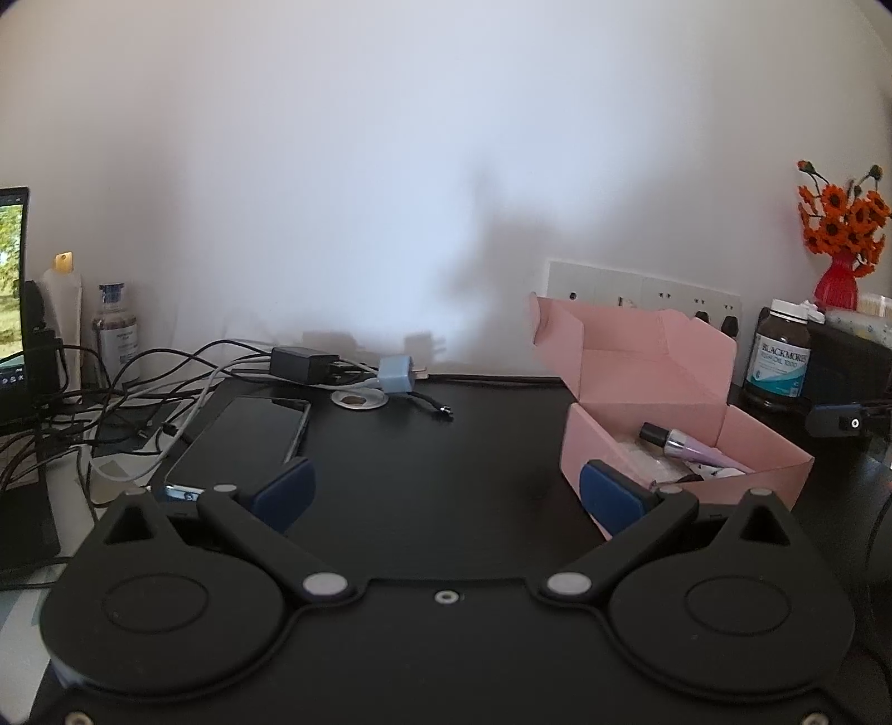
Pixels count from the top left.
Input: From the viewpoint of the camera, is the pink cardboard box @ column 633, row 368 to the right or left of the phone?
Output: Right.
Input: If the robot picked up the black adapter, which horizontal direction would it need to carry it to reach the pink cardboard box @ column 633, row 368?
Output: Right.
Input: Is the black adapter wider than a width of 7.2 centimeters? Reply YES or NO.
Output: NO.
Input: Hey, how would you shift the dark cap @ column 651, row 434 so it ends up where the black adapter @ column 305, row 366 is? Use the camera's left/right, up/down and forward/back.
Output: 31 centimeters left, 5 centimeters up and 11 centimeters forward.
